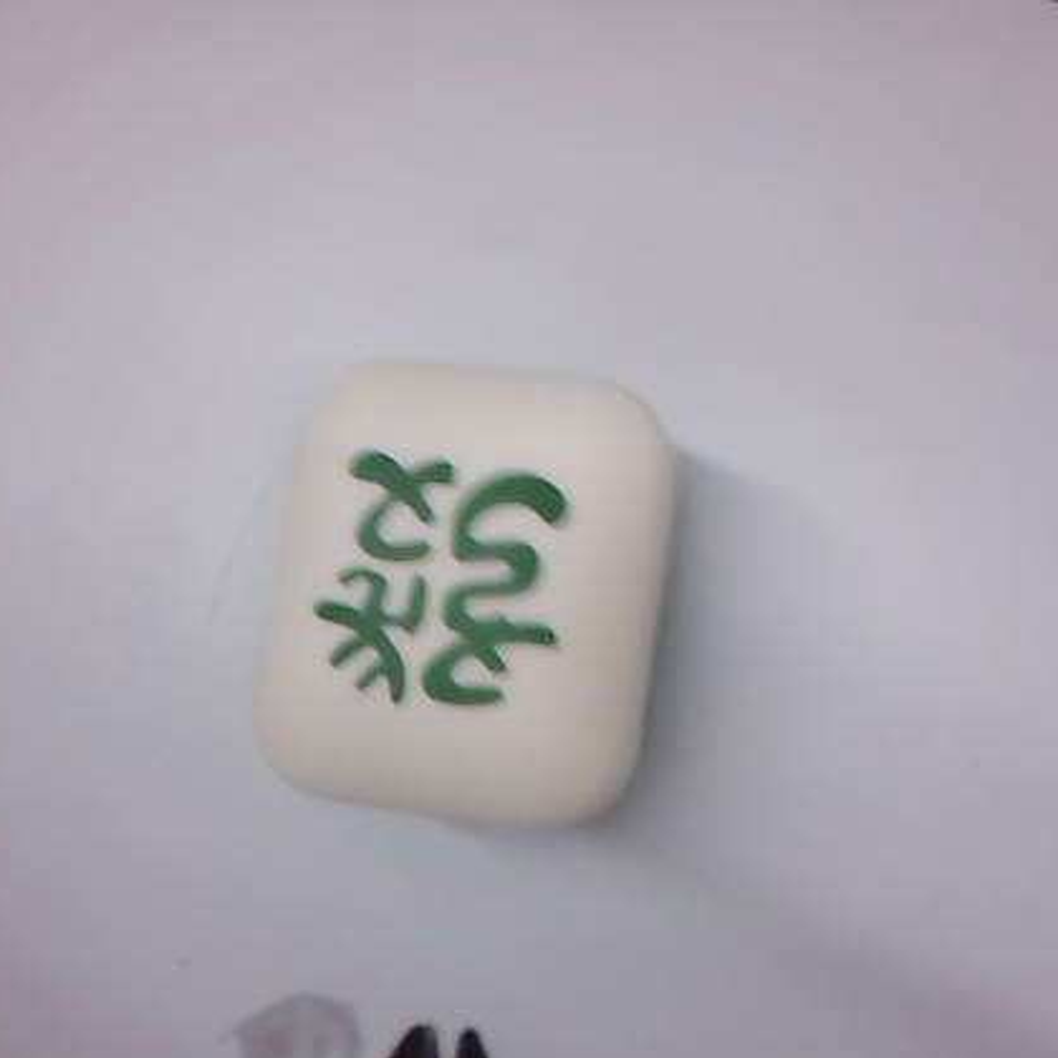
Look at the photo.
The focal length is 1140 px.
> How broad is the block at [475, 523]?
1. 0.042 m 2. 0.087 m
2
